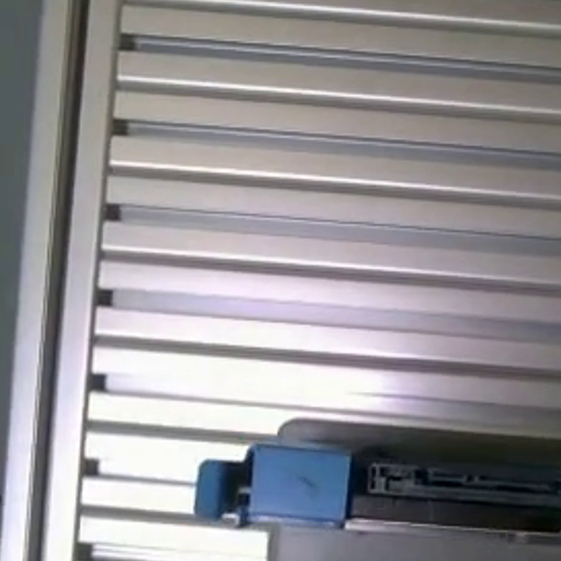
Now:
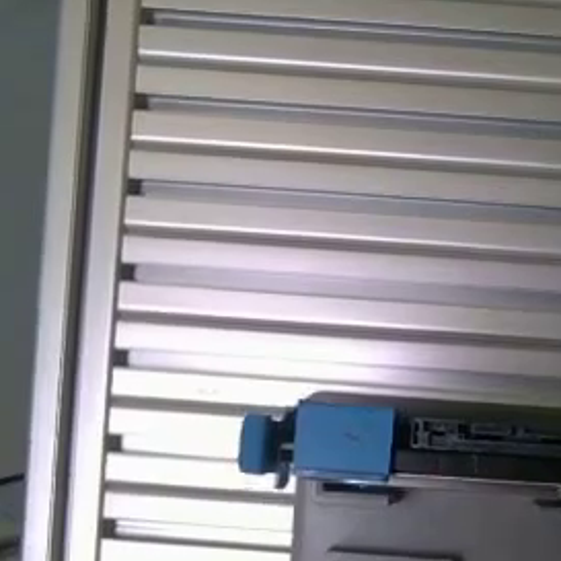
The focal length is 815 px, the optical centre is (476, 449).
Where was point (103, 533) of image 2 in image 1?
[79, 557]
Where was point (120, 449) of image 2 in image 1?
[96, 473]
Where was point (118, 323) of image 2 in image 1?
[95, 348]
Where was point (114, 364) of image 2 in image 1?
[90, 389]
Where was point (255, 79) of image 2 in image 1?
[234, 105]
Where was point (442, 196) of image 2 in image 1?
[419, 224]
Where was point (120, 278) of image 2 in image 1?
[97, 304]
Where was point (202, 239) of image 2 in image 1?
[180, 265]
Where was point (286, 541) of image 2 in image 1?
out of view
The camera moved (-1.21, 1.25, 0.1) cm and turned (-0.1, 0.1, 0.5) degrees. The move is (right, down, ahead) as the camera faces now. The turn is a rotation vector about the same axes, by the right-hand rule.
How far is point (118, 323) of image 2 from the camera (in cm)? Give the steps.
Same point in image 1: (95, 348)
Lens distortion: small
With the camera's turn undone = (95, 348) rotated by (0.1, -0.1, -0.5) degrees = (92, 350)
Disparity in y = 350 - 323 = 27 px
Pixels from centre = 350 - 449 = -99 px
Depth = (focal length · move down - pixels from centre · move ahead) / disparity = (815 · 1.25 - (-99) · 0.1) / 27 = (1018.75 - (-9.9)) / 27 = 1028.65 / 27 = 38.1 cm
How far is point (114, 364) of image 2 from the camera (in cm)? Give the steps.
Same point in image 1: (90, 389)
Lens distortion: small
With the camera's turn undone = (90, 389) rotated by (0.1, -0.1, -0.5) degrees = (88, 391)
Disparity in y = 391 - 364 = 27 px
Pixels from centre = 391 - 449 = -58 px
Depth = (focal length · move down - pixels from centre · move ahead) / disparity = (815 · 1.25 - (-58) · 0.1) / 27 = (1018.75 - (-5.8)) / 27 = 1024.55 / 27 = 37.9 cm
